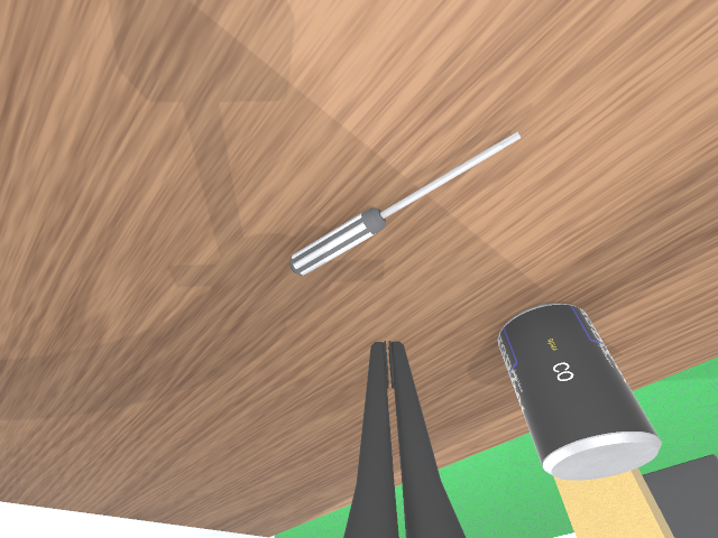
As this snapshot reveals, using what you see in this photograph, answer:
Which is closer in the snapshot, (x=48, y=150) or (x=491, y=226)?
(x=48, y=150)

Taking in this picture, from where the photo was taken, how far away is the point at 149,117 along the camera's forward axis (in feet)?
0.652

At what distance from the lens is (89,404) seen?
390mm

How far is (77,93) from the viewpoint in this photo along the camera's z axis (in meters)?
0.189

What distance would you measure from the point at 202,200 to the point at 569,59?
205 mm

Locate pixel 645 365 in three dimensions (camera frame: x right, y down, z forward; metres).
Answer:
(0.283, 0.096, 0.397)

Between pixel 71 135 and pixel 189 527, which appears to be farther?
pixel 189 527

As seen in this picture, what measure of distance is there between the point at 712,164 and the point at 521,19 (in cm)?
15.6

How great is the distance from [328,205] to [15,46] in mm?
158

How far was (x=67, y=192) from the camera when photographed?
22.6 cm

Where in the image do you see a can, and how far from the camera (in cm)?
[574,396], 26.3 cm

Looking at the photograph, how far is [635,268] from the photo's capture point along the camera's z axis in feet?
0.971

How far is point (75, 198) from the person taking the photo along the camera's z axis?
0.229 meters

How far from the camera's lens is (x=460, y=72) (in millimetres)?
192

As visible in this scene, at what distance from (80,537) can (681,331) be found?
821 millimetres

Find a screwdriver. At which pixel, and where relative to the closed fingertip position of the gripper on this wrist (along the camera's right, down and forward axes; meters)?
(375, 220), offset (0.000, -0.054, 0.099)

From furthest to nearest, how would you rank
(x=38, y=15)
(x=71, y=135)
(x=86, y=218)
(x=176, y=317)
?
1. (x=176, y=317)
2. (x=86, y=218)
3. (x=71, y=135)
4. (x=38, y=15)

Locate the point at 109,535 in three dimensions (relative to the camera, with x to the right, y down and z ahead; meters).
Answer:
(-0.388, 0.414, 0.625)

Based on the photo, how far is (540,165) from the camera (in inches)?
9.06
